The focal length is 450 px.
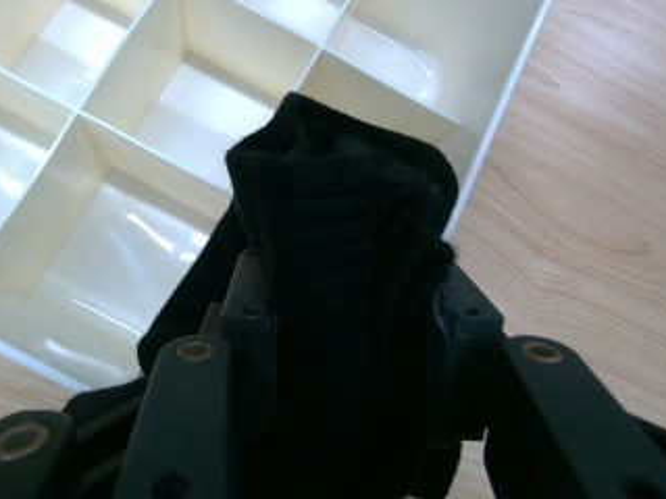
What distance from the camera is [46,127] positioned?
0.17 meters

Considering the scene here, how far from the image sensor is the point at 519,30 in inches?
6.40

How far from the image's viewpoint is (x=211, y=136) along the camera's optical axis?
19.2 centimetres

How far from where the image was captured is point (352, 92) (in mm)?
170

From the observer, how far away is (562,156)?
0.775 feet

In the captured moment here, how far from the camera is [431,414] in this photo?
0.08 metres

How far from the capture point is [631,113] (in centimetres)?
25.1

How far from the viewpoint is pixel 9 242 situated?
13.4 cm

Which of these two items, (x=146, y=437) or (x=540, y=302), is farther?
(x=540, y=302)

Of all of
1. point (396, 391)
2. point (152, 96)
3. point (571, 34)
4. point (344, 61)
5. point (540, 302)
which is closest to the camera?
point (396, 391)

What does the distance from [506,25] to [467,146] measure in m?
0.06

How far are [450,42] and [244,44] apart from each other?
95 mm

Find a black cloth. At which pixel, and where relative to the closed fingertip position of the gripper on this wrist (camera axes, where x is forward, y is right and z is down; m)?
[340, 312], offset (-0.034, 0.001, 0.003)

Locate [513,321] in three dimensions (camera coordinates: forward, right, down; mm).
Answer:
(213, 82, 33)

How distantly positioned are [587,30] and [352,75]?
0.17m

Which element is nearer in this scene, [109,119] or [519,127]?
[109,119]

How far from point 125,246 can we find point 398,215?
5.16 inches

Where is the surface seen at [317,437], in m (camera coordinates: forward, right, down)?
(0.080, -0.003, 0.034)
